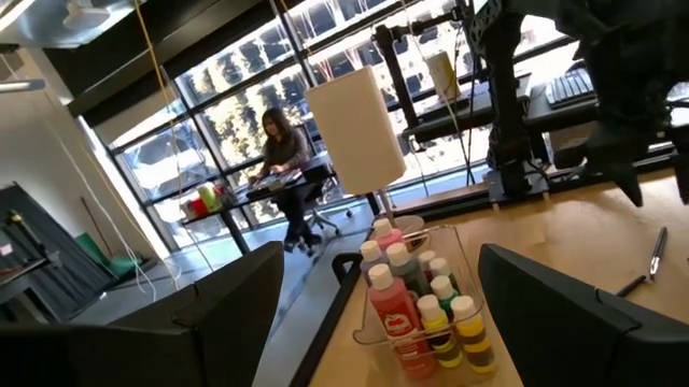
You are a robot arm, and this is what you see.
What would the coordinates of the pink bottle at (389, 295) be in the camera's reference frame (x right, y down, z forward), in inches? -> (2.0, 4.8, 17.1)
